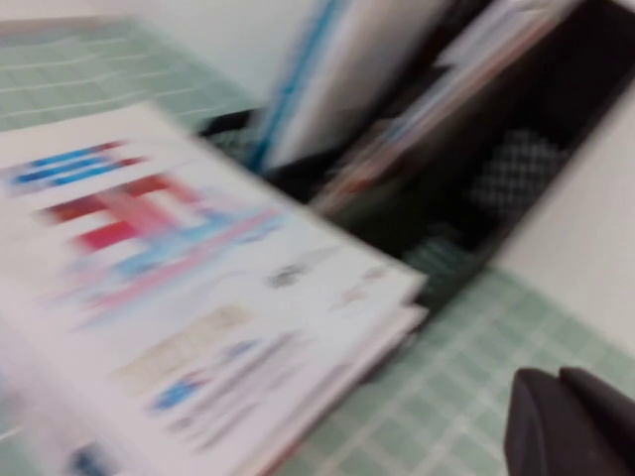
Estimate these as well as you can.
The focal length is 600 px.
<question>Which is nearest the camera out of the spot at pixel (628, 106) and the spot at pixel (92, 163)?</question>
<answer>The spot at pixel (92, 163).</answer>
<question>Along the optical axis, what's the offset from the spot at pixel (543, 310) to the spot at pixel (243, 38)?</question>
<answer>0.213 metres.</answer>
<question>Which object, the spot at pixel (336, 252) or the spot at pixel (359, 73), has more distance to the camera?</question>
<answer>The spot at pixel (359, 73).</answer>
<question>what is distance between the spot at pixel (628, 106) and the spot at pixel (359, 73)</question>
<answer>0.245 metres.</answer>
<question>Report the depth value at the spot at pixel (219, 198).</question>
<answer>0.426 metres.</answer>
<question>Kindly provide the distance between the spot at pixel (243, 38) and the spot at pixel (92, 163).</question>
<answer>0.464 metres.</answer>
